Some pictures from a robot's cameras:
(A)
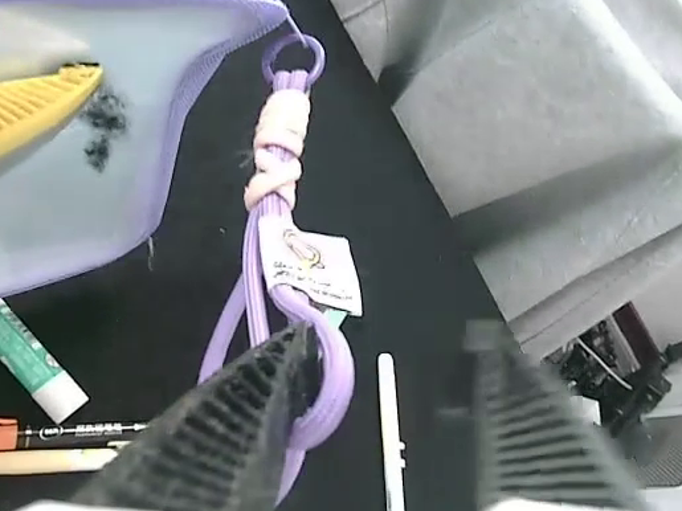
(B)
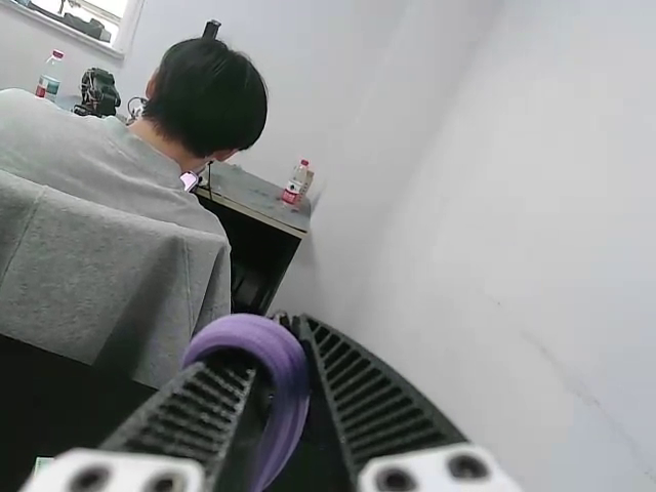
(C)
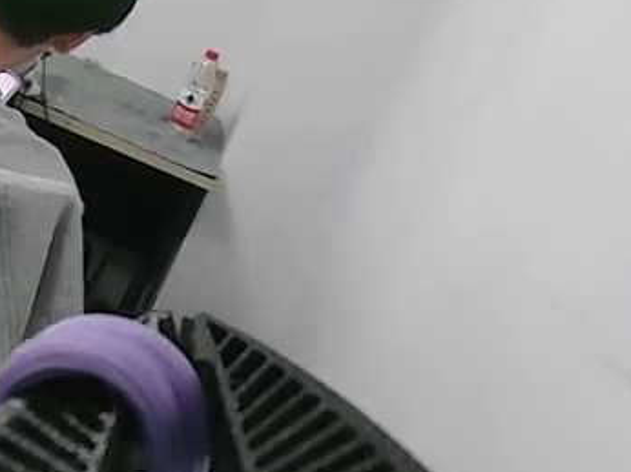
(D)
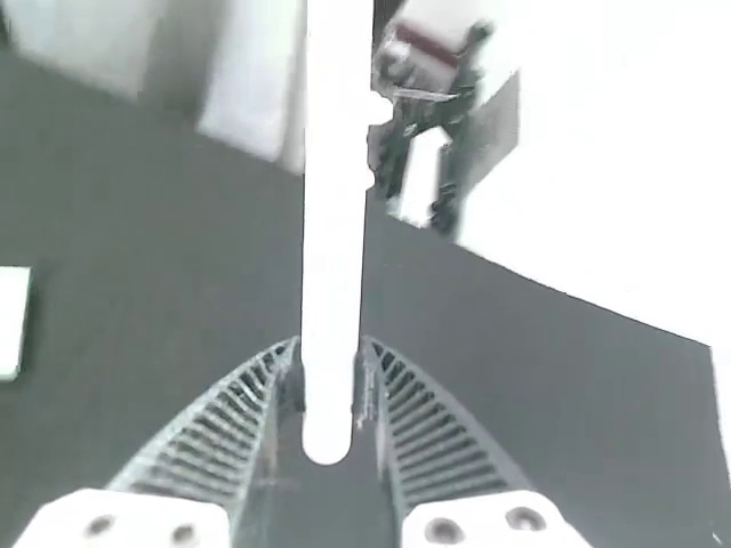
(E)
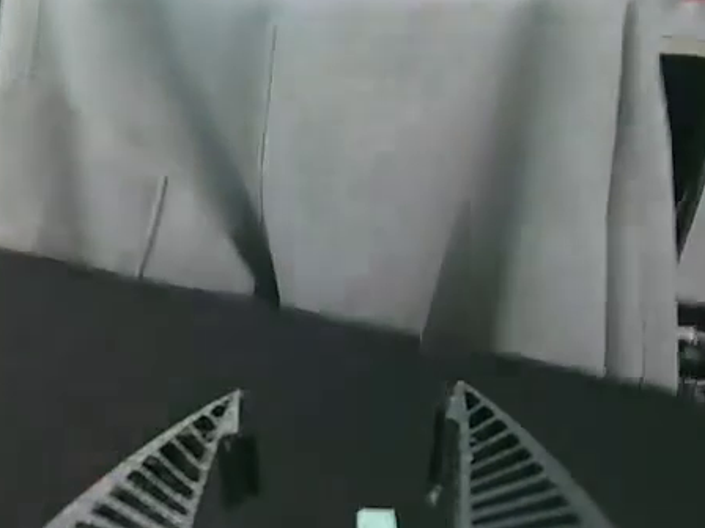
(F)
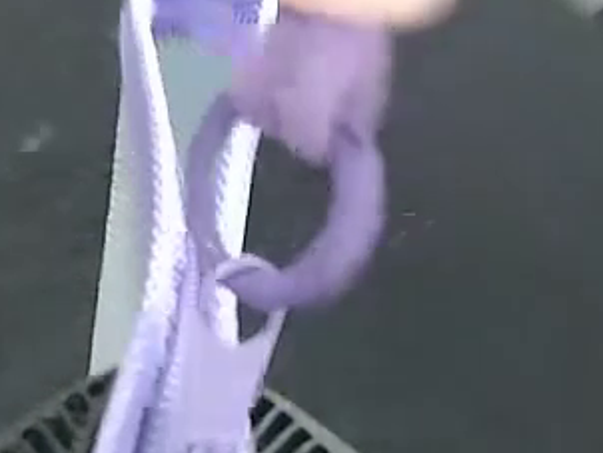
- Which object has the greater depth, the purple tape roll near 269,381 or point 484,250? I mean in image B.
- Point 484,250.
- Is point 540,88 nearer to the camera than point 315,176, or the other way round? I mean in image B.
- Point 540,88.
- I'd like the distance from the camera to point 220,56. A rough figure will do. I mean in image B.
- 75 cm.
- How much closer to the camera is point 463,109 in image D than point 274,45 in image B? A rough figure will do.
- 86 cm.
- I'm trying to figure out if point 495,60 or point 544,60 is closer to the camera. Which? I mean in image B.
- Point 544,60.
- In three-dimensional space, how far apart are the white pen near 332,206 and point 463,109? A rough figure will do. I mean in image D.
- 130 cm.
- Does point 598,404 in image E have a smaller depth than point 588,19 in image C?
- Yes.
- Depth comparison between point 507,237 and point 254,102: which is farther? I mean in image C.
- Point 254,102.
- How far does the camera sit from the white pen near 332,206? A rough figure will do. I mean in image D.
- 12 cm.
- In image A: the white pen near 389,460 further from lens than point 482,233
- No.
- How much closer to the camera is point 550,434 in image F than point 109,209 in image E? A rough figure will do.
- 14 cm.
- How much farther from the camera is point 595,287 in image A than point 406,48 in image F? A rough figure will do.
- 12 cm.
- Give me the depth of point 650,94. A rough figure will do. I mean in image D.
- 78 cm.
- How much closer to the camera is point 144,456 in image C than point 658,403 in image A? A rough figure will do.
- 128 cm.
